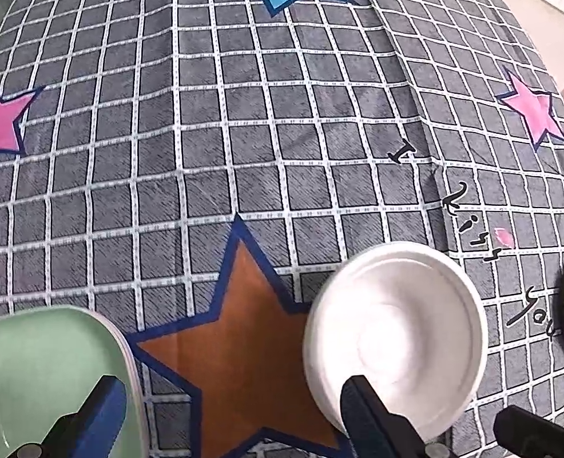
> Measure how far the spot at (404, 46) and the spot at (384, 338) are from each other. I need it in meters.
0.301 meters
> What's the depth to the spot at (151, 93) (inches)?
11.0 inches
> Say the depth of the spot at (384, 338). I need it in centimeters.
24.0 centimeters
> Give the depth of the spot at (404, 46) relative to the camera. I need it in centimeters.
33.2 centimeters
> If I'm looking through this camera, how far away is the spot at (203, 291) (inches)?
9.4 inches
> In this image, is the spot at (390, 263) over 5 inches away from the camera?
yep
